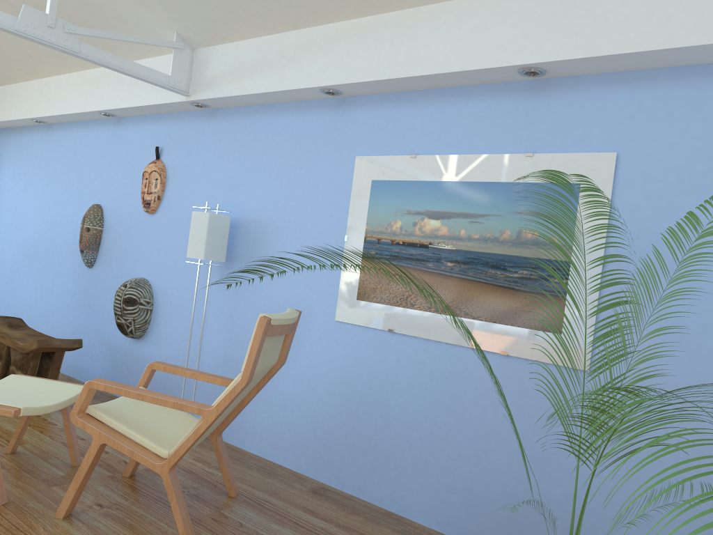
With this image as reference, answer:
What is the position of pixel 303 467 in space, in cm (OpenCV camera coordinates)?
(-30, 116, 356)

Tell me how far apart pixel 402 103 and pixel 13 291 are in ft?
15.1

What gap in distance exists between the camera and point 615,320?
5.90 ft

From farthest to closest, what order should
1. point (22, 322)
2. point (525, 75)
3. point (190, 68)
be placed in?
point (22, 322), point (190, 68), point (525, 75)

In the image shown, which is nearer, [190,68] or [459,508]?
[459,508]

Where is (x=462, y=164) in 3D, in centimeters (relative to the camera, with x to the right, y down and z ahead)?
(53, -51, 307)

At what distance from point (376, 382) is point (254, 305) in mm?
1046

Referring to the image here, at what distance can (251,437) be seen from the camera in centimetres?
384

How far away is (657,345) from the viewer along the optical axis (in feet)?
8.12

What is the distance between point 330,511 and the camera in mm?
3080

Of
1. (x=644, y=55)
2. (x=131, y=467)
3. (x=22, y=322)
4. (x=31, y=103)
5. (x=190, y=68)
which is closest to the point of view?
(x=644, y=55)

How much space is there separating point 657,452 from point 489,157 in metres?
2.38

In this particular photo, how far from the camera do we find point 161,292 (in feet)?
14.9

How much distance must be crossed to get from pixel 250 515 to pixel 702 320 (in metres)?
2.14

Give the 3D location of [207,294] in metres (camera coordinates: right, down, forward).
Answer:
(-0.97, 0.18, 4.03)

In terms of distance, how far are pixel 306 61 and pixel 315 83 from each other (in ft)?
0.52

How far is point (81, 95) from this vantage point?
5.09m

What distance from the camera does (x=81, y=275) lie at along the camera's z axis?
5.25m

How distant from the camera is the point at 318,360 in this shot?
11.7ft

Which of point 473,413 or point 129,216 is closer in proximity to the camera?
point 473,413

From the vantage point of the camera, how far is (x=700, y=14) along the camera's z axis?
7.51 ft

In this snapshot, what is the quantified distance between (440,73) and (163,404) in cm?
197

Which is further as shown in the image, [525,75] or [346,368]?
[346,368]
